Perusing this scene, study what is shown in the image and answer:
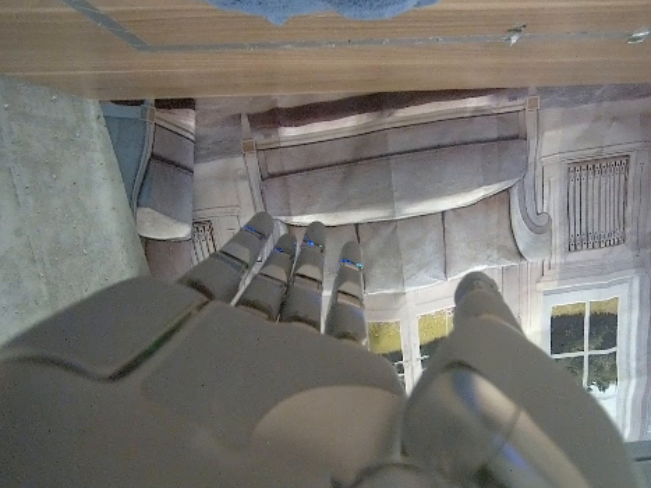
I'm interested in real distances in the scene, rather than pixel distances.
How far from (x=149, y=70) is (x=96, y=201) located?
274 mm

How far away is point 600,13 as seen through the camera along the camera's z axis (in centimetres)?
30.2

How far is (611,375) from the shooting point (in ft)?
2.354

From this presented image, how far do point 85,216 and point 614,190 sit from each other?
1.057 metres

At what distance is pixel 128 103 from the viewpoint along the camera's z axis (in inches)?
24.06

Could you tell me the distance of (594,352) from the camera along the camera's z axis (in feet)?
2.326

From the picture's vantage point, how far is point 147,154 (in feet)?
2.022

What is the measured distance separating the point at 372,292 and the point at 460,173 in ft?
0.980

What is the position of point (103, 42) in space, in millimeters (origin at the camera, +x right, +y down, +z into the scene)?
(-233, -197, 348)

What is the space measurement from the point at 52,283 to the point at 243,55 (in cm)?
42.6

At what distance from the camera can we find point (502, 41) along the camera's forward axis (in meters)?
0.364

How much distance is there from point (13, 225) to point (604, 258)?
108.6 cm

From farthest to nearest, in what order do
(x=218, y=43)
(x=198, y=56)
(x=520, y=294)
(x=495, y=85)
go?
(x=520, y=294)
(x=495, y=85)
(x=198, y=56)
(x=218, y=43)

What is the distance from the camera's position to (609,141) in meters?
0.625

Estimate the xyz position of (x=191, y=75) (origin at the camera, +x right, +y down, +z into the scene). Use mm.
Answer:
(-193, -227, 471)

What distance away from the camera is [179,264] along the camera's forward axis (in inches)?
26.67

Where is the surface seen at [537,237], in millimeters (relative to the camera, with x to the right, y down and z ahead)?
(482, -13, 668)

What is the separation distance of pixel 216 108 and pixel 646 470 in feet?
7.393

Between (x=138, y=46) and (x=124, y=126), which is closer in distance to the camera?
(x=138, y=46)

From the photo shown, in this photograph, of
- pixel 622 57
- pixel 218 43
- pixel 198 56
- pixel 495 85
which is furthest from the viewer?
pixel 495 85

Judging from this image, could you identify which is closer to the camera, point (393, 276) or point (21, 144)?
point (21, 144)

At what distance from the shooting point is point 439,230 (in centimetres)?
64.4

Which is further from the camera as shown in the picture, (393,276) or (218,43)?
(393,276)
